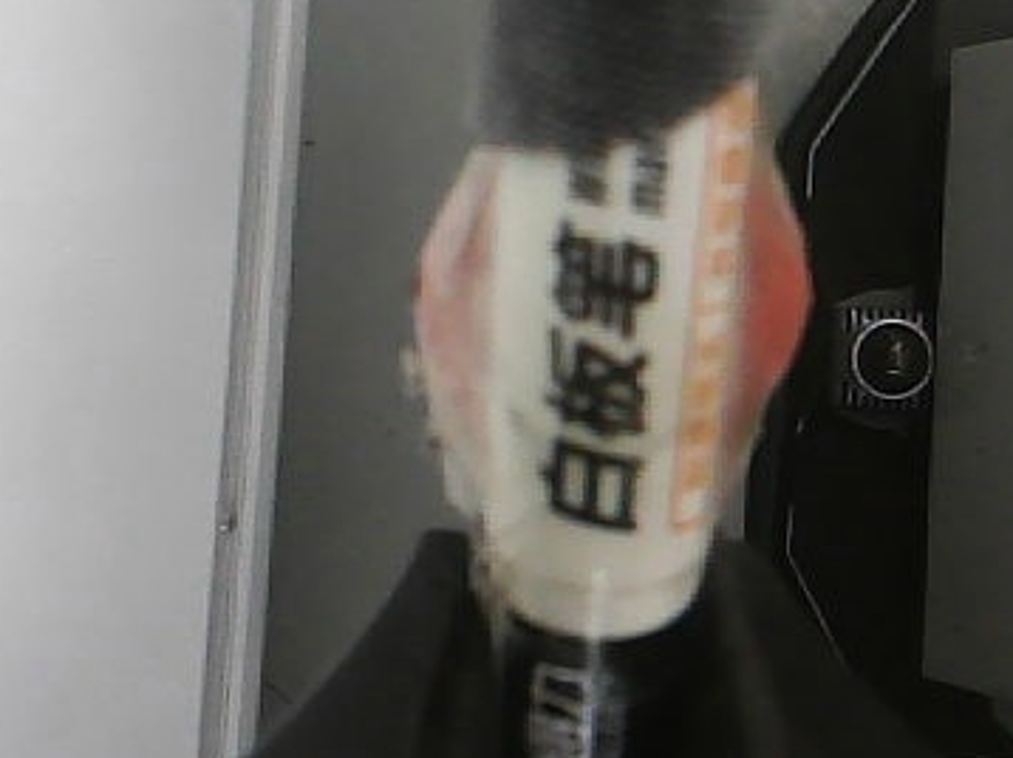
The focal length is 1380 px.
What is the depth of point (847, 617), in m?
0.909
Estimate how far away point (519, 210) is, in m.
0.085
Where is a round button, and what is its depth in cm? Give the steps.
Pixel: (889, 357)
Edges: (850, 360), (932, 360)
Size in the image = 932 - 850 = 82 px
Actual size ≈ 4.9 cm
Distance from the camera = focal length × actual size / size in the image = 1380 × 4.9 / 82 = 82.5 cm
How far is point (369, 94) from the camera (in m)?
1.050
